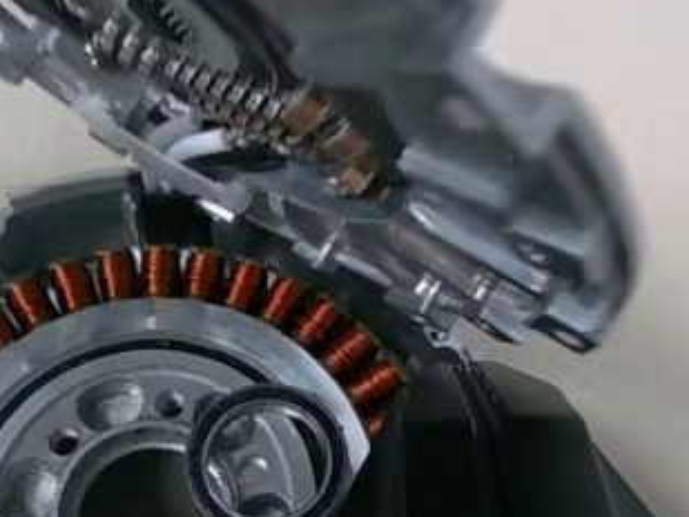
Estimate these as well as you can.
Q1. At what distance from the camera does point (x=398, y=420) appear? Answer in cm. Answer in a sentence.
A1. Looking through the camera, point (x=398, y=420) is about 7.9 centimetres away.

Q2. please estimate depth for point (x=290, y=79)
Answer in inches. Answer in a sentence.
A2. Relative to the camera, point (x=290, y=79) sits at a depth of 3.1 inches.

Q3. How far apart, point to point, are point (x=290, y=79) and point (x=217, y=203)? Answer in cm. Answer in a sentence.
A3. The direct distance between point (x=290, y=79) and point (x=217, y=203) works out to 4.3 centimetres.

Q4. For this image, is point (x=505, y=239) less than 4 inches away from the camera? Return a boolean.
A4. True

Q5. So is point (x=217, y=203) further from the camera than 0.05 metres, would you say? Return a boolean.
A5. True

